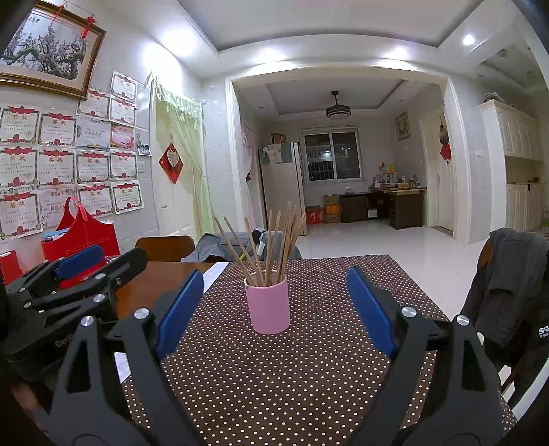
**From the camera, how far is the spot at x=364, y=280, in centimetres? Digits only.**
9.6

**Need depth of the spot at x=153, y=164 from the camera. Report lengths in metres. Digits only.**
1.438

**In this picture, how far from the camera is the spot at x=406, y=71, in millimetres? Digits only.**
1852

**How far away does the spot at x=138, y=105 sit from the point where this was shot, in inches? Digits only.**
47.4

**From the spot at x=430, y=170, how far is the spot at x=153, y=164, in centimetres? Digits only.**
392.2

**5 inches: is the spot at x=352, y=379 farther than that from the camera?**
Yes.

